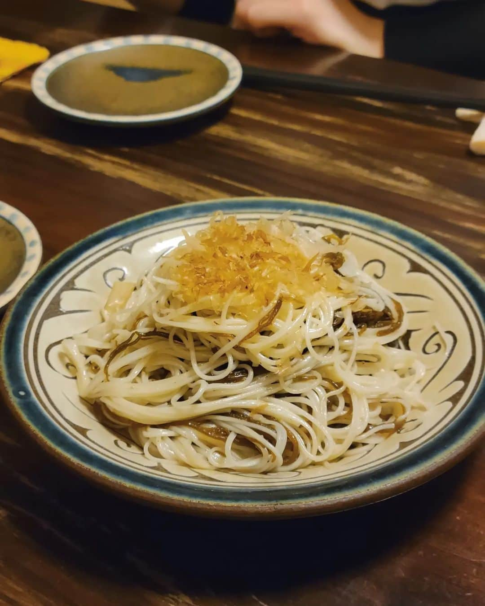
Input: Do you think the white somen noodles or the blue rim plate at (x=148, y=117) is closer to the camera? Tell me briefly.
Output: It's the white somen noodles.
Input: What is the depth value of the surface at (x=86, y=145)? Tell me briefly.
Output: The camera is 554 mm from the surface at (x=86, y=145).
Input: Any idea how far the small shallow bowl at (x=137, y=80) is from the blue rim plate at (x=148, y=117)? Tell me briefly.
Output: ~71 mm
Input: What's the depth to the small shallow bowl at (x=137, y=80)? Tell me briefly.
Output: Close to 602 mm.
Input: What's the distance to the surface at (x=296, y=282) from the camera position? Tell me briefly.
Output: Roughly 388 mm from the viewpoint.
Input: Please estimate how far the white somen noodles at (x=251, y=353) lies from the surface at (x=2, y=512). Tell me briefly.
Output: About 123 mm apart.
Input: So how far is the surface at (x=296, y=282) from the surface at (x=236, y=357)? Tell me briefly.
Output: My estimate is 42 mm.
